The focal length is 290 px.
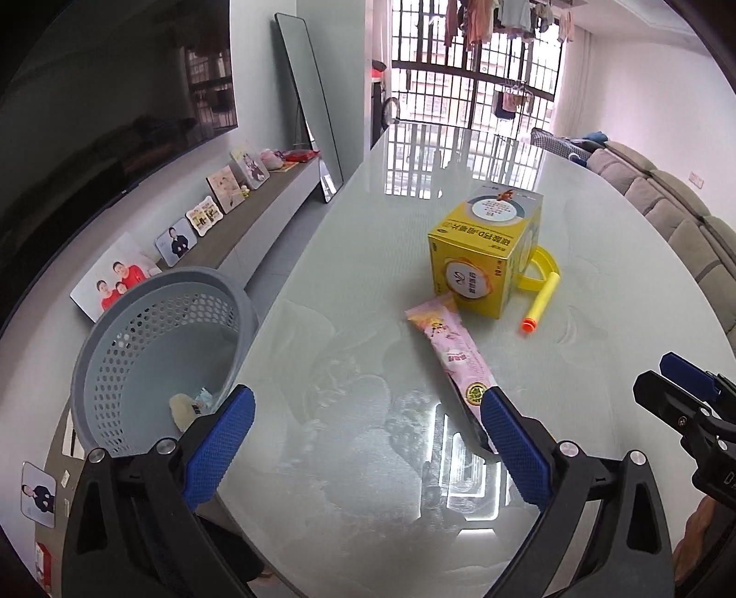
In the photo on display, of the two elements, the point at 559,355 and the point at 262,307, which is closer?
the point at 559,355

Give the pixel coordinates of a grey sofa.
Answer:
[683, 217]

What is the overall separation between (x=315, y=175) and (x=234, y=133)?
0.658 metres

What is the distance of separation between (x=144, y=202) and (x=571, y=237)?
1.207 meters

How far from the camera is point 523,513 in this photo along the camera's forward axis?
119 mm

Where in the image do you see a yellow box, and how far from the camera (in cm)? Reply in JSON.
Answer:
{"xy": [484, 251], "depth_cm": 18.2}

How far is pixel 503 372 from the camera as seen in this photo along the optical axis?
0.195 meters

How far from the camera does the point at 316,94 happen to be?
5.405 ft

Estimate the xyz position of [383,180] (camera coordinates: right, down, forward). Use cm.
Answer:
(2.6, -20.1, 45.1)

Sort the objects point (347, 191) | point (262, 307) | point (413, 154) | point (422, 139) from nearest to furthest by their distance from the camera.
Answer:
point (347, 191)
point (413, 154)
point (422, 139)
point (262, 307)

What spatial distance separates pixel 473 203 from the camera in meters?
0.227

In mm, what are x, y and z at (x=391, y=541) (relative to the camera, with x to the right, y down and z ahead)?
(13, 136, 116)

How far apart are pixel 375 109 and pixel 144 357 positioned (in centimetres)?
309.3

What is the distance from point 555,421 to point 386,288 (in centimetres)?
18.6

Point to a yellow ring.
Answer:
(546,272)

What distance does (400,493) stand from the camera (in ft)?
0.451

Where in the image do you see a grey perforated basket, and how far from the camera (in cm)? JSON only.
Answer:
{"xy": [156, 351], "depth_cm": 33.8}

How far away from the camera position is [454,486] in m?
0.139

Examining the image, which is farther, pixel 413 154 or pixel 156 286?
pixel 413 154

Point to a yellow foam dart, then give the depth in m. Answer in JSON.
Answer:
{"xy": [542, 302], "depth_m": 0.222}

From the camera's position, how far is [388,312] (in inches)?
9.41

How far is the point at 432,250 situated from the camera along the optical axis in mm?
216

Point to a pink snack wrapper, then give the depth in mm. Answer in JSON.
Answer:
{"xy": [454, 355], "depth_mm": 180}
